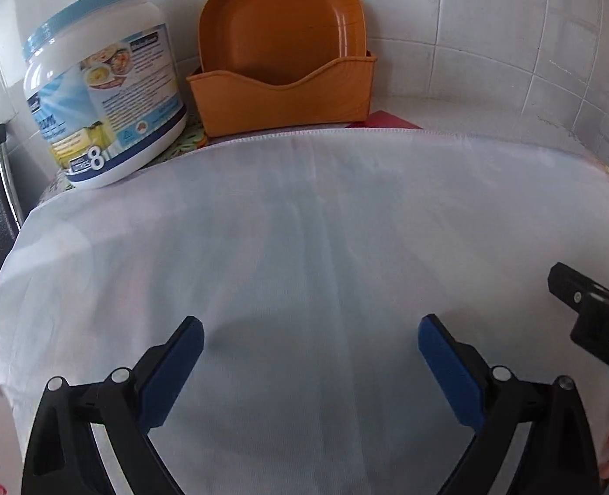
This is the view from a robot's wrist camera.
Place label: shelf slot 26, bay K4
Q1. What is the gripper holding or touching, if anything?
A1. The gripper doesn't appear to be holding anything between its fingers.

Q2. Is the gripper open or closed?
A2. It is open.

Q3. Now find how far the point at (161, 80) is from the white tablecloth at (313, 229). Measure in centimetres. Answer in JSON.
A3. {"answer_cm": 16.6}

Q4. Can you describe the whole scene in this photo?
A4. A pale, whitish sheet of fabric or similar material fills most of the view, with black and blue gripper fingers at the bottom. Behind it are a white tub with a blue lid and a colorful label, and orange-brown tray-like items. White tiles cover the wall at the back.

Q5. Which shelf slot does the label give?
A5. The label gives shelf slot 26.

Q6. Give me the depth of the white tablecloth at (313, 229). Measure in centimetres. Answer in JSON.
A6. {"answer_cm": 15.0}

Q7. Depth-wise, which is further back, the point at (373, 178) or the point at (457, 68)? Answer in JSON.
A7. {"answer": "point at (457, 68)"}

